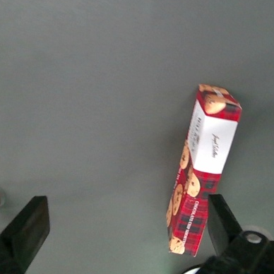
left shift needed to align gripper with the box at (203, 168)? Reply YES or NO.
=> NO.
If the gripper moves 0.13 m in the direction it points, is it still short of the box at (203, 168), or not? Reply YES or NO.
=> YES.
